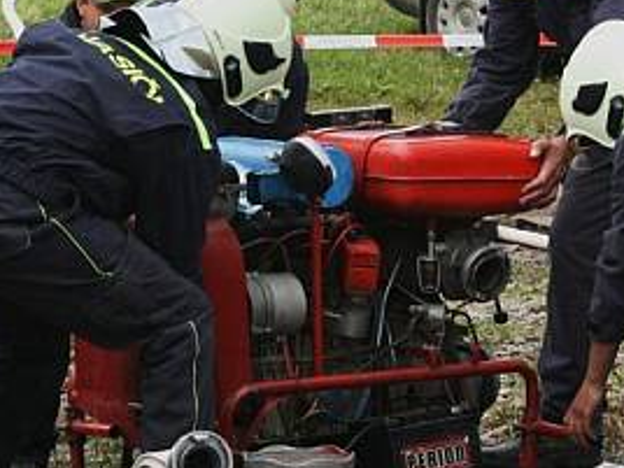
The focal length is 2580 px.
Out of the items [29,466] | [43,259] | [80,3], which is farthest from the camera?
[80,3]

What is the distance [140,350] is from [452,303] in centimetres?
164

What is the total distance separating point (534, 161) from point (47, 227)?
1.55m

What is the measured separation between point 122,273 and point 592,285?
182 centimetres

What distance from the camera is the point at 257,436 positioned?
23.5 feet

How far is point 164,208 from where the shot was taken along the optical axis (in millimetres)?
6460

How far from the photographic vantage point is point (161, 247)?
21.4 feet

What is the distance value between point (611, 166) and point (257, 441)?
1.35 meters

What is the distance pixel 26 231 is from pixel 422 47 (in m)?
11.4

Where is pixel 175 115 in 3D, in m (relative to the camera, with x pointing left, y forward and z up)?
(0.34, 6.39, 0.29)

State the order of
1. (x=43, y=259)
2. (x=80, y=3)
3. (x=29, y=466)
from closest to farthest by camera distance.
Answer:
(x=43, y=259) → (x=29, y=466) → (x=80, y=3)

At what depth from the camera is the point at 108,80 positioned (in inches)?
254

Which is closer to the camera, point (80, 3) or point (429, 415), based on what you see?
point (429, 415)

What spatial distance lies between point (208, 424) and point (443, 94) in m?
10.2

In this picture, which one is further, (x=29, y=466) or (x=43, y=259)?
(x=29, y=466)

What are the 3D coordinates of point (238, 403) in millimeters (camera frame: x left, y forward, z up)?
(194, 6862, -451)

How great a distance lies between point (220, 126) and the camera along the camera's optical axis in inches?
325

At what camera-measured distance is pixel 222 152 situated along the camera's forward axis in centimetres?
728

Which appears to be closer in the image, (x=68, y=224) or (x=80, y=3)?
(x=68, y=224)

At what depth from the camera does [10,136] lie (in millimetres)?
6479

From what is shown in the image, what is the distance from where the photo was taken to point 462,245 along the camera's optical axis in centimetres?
733

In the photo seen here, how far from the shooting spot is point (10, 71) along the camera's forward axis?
6645mm

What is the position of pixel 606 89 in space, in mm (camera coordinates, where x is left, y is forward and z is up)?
(-828, 7238, 406)
